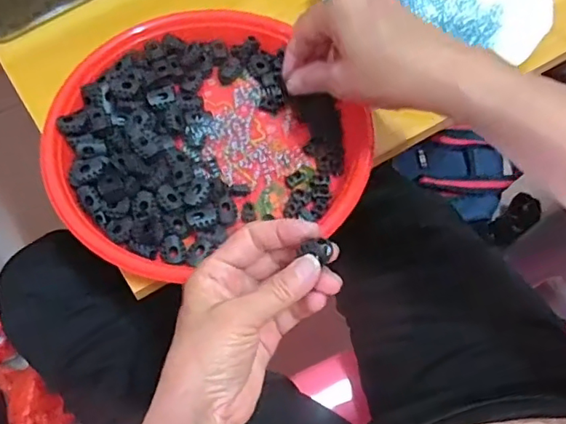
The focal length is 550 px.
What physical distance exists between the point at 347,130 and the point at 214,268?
7.15 inches

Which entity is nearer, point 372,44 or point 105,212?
point 372,44

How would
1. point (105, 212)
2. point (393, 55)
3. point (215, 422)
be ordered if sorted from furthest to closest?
1. point (105, 212)
2. point (393, 55)
3. point (215, 422)

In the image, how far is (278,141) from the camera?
0.440 metres

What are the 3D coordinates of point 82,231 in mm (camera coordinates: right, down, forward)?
(-140, 16, 374)

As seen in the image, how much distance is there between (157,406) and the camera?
0.912ft

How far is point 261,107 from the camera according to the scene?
45.5 centimetres

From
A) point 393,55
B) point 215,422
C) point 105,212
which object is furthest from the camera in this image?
point 105,212

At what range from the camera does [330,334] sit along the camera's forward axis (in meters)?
0.609

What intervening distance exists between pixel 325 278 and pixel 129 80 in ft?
0.764

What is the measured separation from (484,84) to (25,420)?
1.765ft

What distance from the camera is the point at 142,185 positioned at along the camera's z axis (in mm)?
399

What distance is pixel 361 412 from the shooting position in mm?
513

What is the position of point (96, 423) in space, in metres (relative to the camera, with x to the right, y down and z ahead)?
(-0.155, 0.176, 0.424)

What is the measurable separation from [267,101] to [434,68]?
157 mm

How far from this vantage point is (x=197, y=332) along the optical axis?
0.290 m

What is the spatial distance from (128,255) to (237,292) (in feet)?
0.303

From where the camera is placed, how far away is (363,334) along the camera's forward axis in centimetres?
53.4

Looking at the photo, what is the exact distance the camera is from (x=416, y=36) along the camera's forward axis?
1.143ft

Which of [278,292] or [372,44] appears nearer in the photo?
[278,292]

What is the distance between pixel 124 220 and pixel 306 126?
0.161m

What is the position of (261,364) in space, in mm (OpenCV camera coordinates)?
(-14, 93, 318)

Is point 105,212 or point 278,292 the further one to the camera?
point 105,212
